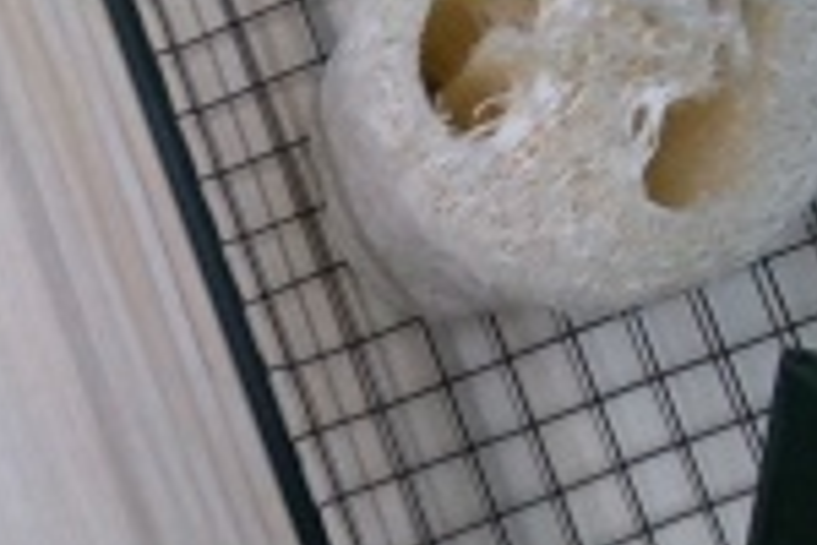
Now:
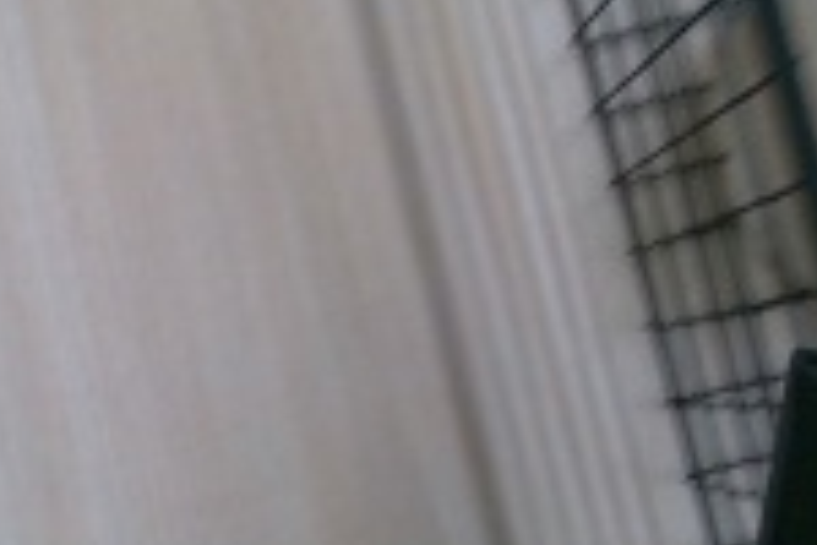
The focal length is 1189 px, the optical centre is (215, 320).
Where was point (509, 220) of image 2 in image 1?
[144, 284]
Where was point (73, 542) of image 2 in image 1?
out of view
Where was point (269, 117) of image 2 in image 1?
out of view
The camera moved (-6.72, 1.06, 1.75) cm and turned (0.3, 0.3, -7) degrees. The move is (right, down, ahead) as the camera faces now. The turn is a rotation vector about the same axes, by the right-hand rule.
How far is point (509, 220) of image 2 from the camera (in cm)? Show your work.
Match in image 1: (144, 284)
Lens distortion: small
With the camera's turn undone = (144, 284) rotated by (-0.3, -0.3, 7) degrees = (142, 281)
Parallax in x = 142 - 509 = -367 px
Pixels from centre = 142 - 215 = -73 px
Depth = (focal length × move right - pixels from centre × move ahead) / parallax = (1189 × (-6.72) - (-73) × 1.75) / (-367) = (-7990.08 - (-127.75)) / (-367) = -7862.33 / (-367) = 21.4 cm
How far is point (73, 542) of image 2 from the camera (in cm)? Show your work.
Match in image 1: out of view, so can't triangulate
Depth ≈ 21.1 cm
